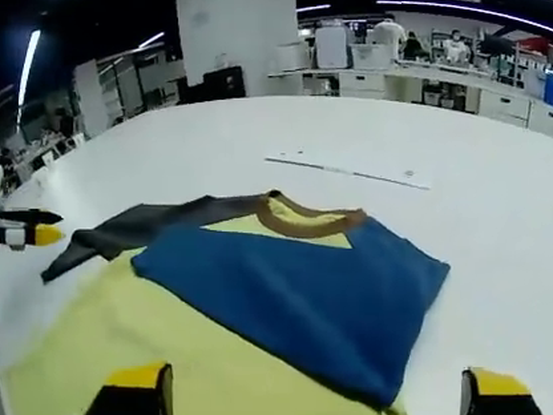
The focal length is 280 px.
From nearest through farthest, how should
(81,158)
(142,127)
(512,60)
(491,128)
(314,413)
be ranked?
1. (314,413)
2. (491,128)
3. (81,158)
4. (142,127)
5. (512,60)

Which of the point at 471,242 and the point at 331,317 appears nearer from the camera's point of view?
the point at 331,317

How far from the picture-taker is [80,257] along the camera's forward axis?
0.34 meters

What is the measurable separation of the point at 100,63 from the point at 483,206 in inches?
270.49

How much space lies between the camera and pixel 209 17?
2.50 meters

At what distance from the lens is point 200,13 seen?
8.273 feet

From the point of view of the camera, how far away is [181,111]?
1321 millimetres

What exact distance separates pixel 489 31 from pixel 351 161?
21.285ft

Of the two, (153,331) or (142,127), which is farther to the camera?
(142,127)

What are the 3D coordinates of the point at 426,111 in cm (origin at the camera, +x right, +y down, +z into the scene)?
(45.5, -31.7, 75.3)

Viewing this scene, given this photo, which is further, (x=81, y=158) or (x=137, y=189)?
(x=81, y=158)

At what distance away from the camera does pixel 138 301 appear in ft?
0.82

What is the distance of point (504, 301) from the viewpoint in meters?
0.18

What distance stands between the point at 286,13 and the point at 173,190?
10.753 ft

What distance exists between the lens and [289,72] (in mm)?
2399

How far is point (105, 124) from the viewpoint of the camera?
5.21 m

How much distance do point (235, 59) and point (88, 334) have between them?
292.1 cm

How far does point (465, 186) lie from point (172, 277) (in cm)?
40.8

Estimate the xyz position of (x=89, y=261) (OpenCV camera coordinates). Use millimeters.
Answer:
(-269, 67, 331)

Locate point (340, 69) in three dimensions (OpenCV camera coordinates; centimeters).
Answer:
(50.1, -116.7, 210.6)

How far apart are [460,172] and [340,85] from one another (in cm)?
202.8

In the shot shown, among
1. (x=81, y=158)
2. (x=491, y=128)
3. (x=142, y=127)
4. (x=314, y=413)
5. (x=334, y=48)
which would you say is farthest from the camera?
(x=334, y=48)

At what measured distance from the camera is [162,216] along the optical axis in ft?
1.26
